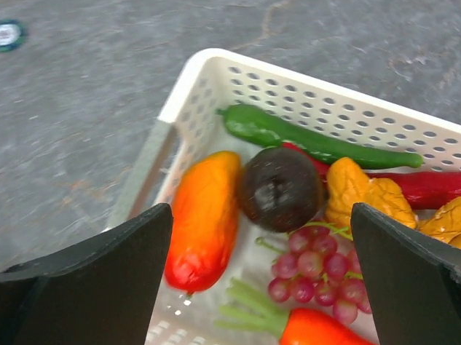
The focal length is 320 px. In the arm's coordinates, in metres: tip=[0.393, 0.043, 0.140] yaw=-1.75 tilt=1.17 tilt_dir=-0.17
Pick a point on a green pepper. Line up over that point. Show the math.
Green pepper: pixel (255, 127)
Going straight down, the gripper lands at: (265, 229)
Gap right in the picture ~ -0.009 m
Gap up in the picture ~ 0.087 m
Picture right, in the arm's axes = (cos(yaw), sin(yaw)) = (cos(-1.75), sin(-1.75)) = (-0.178, -0.984)
Picture up, in the arm's axes = (-sin(yaw), cos(yaw)) = (0.984, -0.178)
Move = gap right * picture right + gap up * picture up = -0.009 * (-0.178, -0.984) + 0.087 * (0.984, -0.178) = (0.087, -0.007) m
New position = tip + move = (0.393, 0.043) + (0.087, -0.007) = (0.480, 0.036) m
Length of the move = sqrt(0.087**2 + (-0.007)**2) = 0.087 m
Lined up to begin with (within 0.02 m)? 0.087 >= 0.02, so no
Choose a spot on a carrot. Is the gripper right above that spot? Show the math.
Carrot: pixel (303, 328)
Going straight down, the gripper lands at: (265, 229)
Gap right in the picture ~ 0.026 m
Gap up in the picture ~ -0.069 m
Picture right, in the arm's axes = (cos(yaw), sin(yaw)) = (cos(-1.75), sin(-1.75)) = (-0.178, -0.984)
Picture up, in the arm's axes = (-sin(yaw), cos(yaw)) = (0.984, -0.178)
Move = gap right * picture right + gap up * picture up = 0.026 * (-0.178, -0.984) + (-0.069) * (0.984, -0.178) = (-0.073, -0.013) m
New position = tip + move = (0.393, 0.043) + (-0.073, -0.013) = (0.320, 0.030) m
Length of the move = sqrt((-0.073)**2 + (-0.013)**2) = 0.074 m
Lined up (within 0.02 m)? 0.074 >= 0.02, so no
